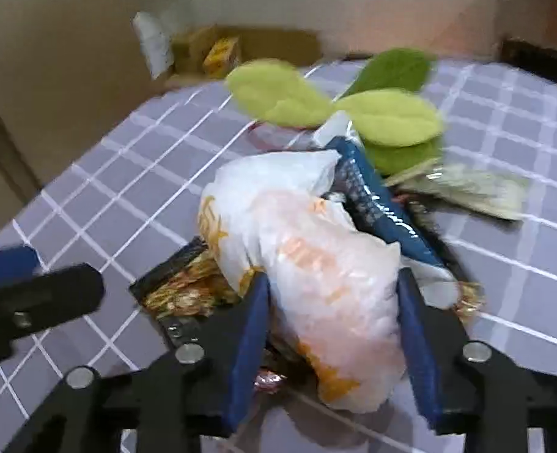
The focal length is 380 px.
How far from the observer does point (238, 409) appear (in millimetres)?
74

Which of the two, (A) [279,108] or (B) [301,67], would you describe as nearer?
(A) [279,108]

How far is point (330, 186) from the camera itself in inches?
6.56

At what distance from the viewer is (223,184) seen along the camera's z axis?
0.514 feet

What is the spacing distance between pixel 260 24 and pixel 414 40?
0.50 metres

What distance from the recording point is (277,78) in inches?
7.64

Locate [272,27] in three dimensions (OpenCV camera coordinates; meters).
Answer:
(-0.032, -0.625, 1.076)

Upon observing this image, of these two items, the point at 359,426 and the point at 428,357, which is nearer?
the point at 428,357

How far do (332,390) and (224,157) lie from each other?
6.65 inches

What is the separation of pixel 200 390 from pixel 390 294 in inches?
2.47

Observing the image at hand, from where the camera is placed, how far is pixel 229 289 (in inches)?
6.62

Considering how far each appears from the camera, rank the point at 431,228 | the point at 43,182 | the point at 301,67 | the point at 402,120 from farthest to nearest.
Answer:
the point at 301,67
the point at 43,182
the point at 402,120
the point at 431,228

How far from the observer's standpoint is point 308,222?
131 mm

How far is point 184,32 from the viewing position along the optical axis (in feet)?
3.55

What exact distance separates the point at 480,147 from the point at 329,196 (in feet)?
0.39

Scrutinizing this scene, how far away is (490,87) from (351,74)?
0.12m

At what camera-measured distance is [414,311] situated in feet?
0.31

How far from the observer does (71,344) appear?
0.17 metres

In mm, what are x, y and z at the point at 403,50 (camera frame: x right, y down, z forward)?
(68, -97, 184)

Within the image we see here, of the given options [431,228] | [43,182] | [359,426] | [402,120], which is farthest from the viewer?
[43,182]

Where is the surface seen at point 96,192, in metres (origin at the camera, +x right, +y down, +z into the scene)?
(-0.127, -0.020, 0.239)

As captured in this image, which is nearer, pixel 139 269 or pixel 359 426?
pixel 359 426

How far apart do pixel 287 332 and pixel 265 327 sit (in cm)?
1.2
